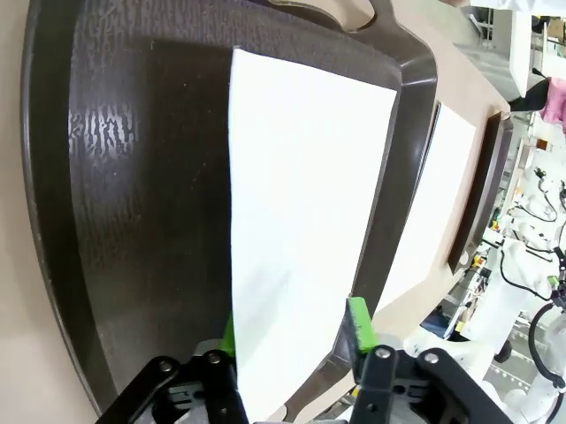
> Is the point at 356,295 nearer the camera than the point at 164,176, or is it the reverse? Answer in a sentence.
Comparing how far the point at 356,295 and the point at 164,176 are from the camera, the nearer is the point at 164,176.
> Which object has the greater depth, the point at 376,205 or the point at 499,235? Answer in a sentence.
Between the point at 376,205 and the point at 499,235, the greater distance from the camera belongs to the point at 499,235.
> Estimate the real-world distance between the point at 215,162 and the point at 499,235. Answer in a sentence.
distance from the point at 215,162 to the point at 499,235 is roughly 2527 mm
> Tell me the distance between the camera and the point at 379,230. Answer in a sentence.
The range from the camera to the point at 379,230 is 304 mm.
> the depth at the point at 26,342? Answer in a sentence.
The photo places the point at 26,342 at a depth of 118 mm.
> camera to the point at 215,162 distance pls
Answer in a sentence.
The point at 215,162 sits 158 mm from the camera.
